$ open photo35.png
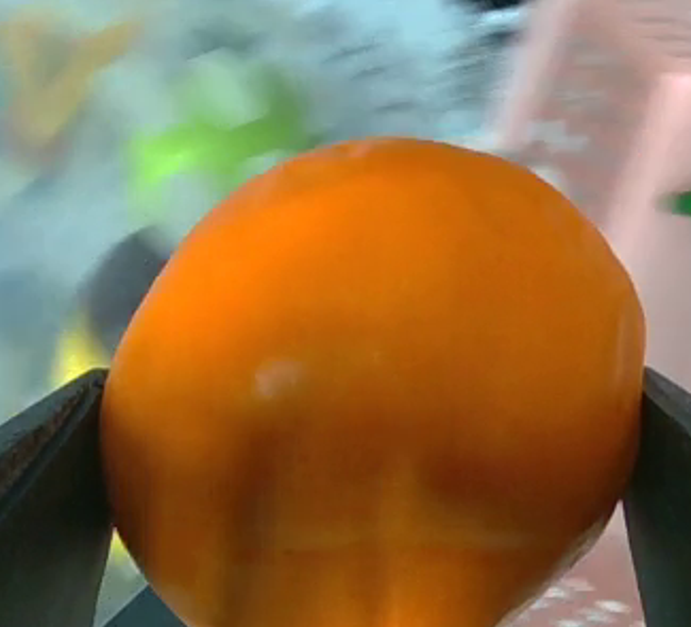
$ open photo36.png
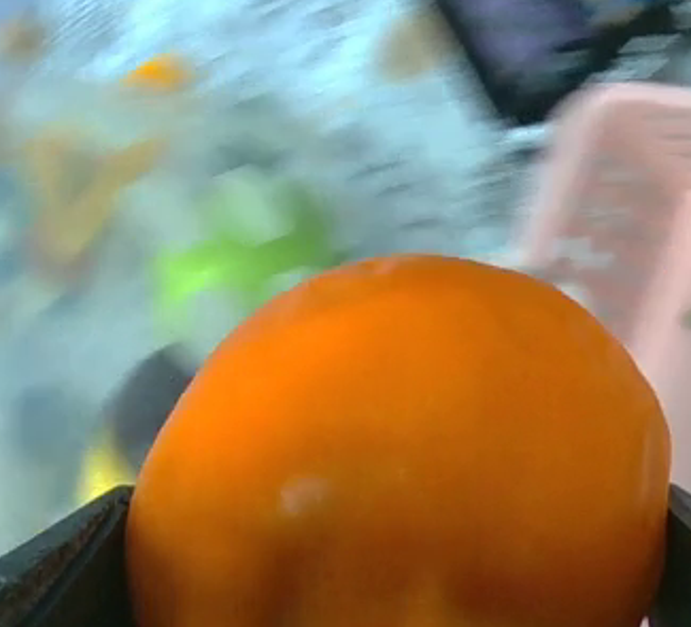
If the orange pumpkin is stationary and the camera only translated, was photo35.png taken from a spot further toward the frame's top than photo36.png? no
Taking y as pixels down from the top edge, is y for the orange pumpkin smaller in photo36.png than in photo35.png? no
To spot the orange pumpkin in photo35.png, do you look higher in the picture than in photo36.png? yes
